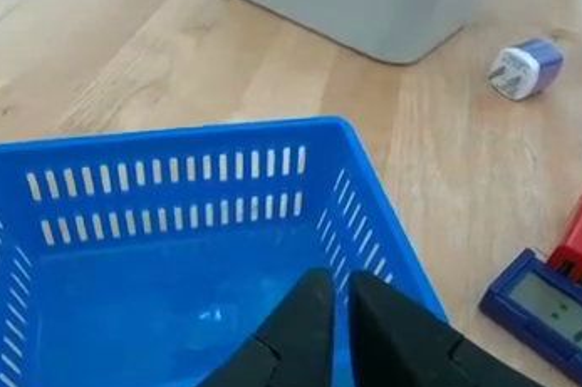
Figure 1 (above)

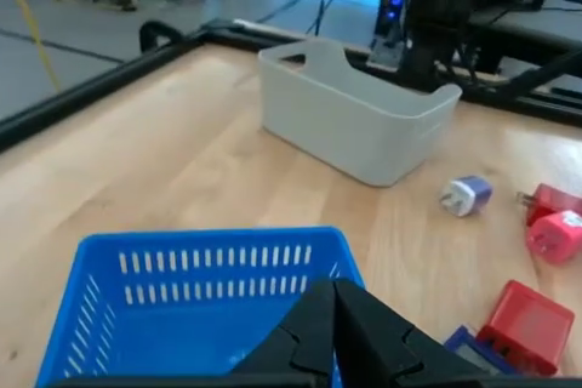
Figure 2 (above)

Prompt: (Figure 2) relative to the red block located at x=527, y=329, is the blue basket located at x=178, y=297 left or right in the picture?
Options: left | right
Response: left

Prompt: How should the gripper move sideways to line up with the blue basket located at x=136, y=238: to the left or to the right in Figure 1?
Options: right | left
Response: left

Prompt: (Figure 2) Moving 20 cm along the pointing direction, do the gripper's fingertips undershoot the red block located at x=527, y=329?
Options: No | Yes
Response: No

